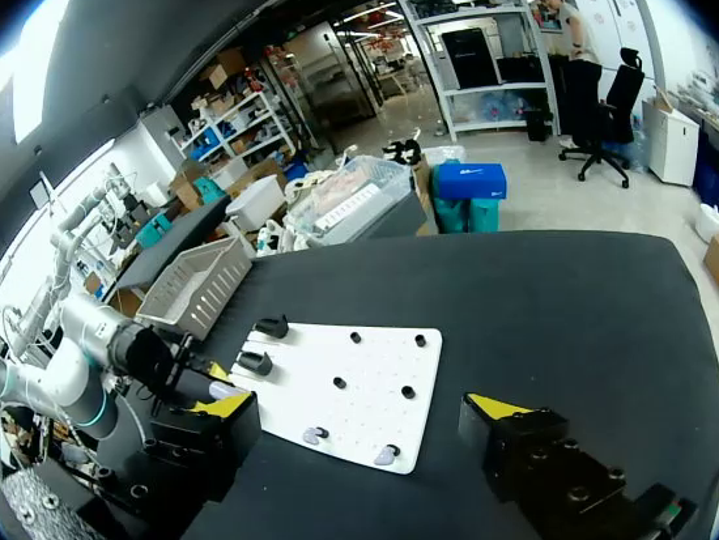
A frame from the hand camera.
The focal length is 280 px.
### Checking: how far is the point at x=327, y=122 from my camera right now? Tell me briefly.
Close to 3.82 m.

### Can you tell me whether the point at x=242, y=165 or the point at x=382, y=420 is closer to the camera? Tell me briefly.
The point at x=382, y=420 is closest.

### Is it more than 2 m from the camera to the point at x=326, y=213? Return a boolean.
False

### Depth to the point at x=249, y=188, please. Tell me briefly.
I'd estimate 1.95 m.

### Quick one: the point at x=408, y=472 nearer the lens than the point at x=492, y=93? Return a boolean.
True

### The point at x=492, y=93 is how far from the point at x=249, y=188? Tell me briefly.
About 2.52 m.

